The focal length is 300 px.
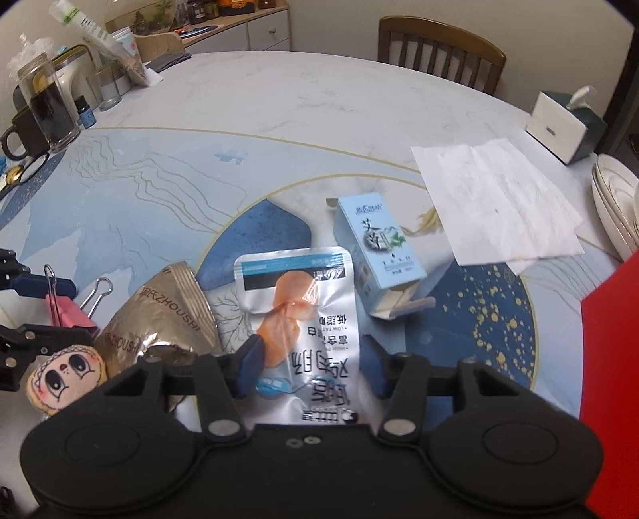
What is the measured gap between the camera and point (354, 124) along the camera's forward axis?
11.71 inches

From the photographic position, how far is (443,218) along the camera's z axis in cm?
22.3

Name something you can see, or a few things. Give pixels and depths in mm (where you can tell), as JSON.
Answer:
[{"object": "light blue carton", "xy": [378, 247], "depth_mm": 168}, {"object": "silver snack pouch", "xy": [304, 311], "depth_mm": 143}, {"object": "tissue box", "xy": [559, 127]}, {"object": "red card", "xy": [615, 359]}]

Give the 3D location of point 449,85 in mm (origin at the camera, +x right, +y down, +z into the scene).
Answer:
(223, -308, 380)

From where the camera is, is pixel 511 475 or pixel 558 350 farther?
pixel 558 350

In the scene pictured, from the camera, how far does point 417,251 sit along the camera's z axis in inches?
8.14

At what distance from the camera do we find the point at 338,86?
13.97 inches

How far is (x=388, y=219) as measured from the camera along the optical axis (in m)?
0.179

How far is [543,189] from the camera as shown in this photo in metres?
0.248

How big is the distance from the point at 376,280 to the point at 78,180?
37.2 centimetres

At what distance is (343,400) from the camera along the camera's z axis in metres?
0.131

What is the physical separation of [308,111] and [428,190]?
176mm

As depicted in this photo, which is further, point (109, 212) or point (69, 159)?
point (69, 159)

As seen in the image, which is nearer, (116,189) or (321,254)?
(321,254)

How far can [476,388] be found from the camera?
0.069 m

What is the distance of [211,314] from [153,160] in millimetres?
217

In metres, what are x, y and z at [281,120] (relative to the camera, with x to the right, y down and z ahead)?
(-0.037, -0.173, 0.305)

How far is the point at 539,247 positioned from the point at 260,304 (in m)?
0.236
